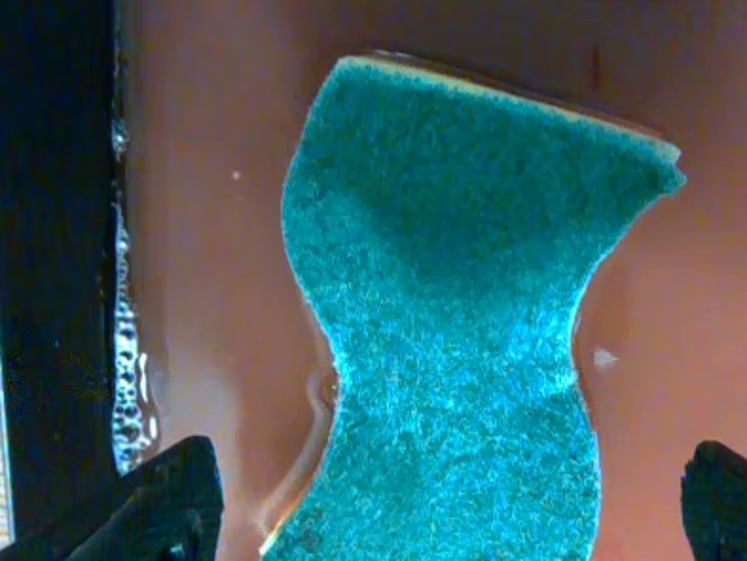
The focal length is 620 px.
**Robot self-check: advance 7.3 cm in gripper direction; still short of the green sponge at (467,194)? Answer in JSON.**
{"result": false}

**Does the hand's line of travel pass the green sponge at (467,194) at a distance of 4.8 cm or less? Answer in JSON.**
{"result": true}

